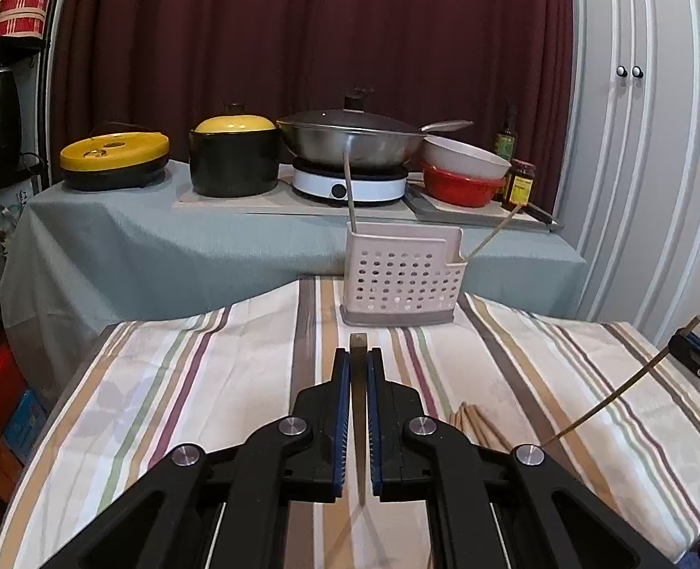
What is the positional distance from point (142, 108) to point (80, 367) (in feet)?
2.988

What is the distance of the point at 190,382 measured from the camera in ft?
1.247

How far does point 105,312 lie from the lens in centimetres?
60.9

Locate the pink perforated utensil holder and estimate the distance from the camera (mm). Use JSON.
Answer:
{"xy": [400, 277], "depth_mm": 495}

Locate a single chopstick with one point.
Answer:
[359,417]

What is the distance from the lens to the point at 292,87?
0.946 metres

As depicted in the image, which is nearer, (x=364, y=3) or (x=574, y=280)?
(x=574, y=280)

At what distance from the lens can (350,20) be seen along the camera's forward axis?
2.661 ft

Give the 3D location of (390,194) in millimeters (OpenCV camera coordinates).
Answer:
(84, -185, 688)

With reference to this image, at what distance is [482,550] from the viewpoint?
4.2cm

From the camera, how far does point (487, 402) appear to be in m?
0.395

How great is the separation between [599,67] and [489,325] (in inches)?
38.11

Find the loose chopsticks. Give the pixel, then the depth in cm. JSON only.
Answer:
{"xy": [476, 422], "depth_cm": 35.8}

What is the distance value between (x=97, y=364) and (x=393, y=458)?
1.541ft

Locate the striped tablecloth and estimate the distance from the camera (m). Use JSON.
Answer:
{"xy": [225, 389], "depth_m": 0.380}

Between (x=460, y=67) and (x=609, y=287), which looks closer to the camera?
(x=609, y=287)

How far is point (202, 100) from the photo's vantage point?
0.914 metres

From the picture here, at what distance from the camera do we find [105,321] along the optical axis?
1.989ft

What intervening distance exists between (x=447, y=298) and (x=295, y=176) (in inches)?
15.94

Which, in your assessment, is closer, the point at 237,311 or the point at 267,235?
the point at 237,311

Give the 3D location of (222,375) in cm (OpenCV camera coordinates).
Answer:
(-16.0, 11.4, 40.0)
